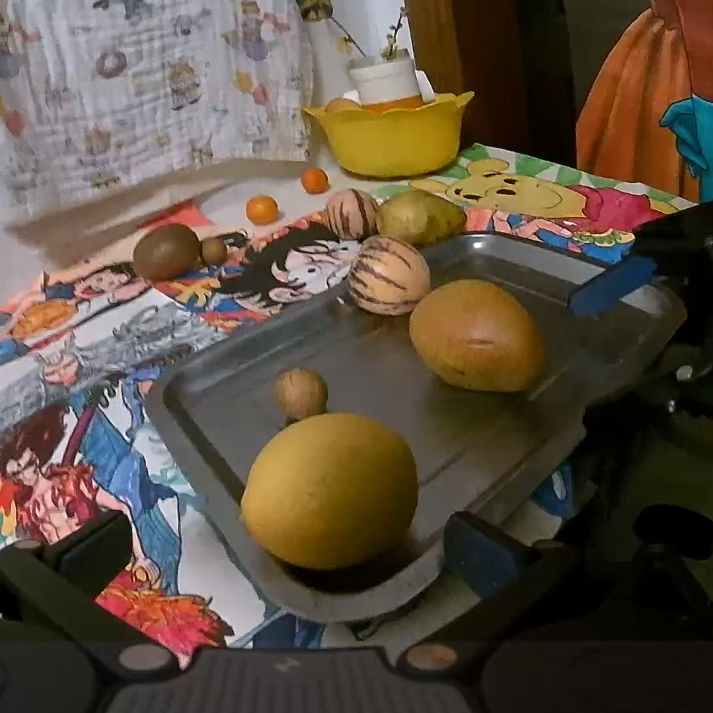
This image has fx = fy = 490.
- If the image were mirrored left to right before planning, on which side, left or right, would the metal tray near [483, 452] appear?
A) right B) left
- B)
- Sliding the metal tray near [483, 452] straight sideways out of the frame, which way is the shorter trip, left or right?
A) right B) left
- A)
